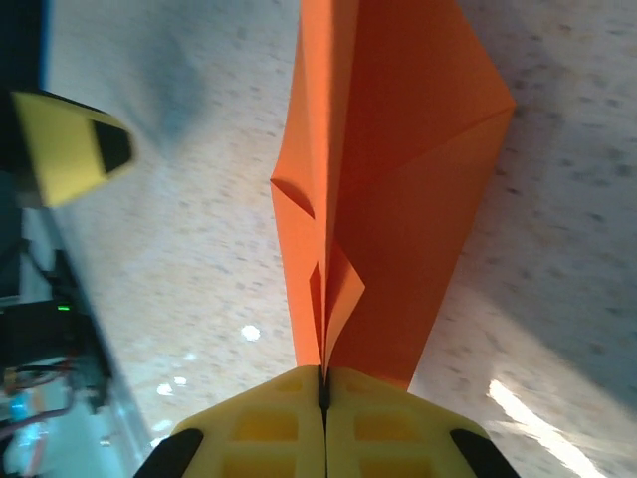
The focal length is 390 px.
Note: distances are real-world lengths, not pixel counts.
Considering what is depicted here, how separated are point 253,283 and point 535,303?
0.128 meters

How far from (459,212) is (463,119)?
26 millimetres

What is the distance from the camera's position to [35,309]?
391 mm

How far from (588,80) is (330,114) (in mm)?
66

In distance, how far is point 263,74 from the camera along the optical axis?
0.586ft

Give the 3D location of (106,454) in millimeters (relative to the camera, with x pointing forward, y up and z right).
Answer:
(397, -218, -219)

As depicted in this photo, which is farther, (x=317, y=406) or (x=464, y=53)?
(x=464, y=53)

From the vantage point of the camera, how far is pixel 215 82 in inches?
8.15

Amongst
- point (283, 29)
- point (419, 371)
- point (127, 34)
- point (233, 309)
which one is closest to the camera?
point (419, 371)

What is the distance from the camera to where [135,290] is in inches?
12.16

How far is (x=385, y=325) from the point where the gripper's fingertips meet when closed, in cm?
3.6

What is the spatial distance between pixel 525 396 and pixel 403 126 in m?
0.081

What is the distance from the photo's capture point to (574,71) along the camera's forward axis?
0.308 ft

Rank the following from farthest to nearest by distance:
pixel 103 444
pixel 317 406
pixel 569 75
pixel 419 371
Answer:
pixel 103 444 → pixel 419 371 → pixel 569 75 → pixel 317 406

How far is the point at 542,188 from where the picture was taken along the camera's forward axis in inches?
3.96

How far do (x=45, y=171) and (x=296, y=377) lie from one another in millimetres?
189

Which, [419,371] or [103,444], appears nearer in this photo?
[419,371]

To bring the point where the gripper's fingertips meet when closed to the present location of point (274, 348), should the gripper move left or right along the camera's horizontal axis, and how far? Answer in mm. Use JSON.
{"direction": "left", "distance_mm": 23}

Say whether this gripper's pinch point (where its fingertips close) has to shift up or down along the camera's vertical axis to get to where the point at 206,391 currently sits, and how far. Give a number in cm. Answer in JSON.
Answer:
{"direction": "down", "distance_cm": 5.6}

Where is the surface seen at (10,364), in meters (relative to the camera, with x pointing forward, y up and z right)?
(0.363, -0.115, -0.291)

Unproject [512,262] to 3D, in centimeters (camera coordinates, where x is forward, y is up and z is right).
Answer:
(10.7, -0.5, 5.3)

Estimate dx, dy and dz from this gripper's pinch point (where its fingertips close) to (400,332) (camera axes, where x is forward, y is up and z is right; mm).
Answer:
(30, 6, 24)

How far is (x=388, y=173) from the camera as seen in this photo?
0.106 m

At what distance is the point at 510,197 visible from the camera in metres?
0.107

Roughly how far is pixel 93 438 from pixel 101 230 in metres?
0.244

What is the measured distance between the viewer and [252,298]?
7.71 inches

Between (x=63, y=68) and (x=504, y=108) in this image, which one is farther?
(x=63, y=68)
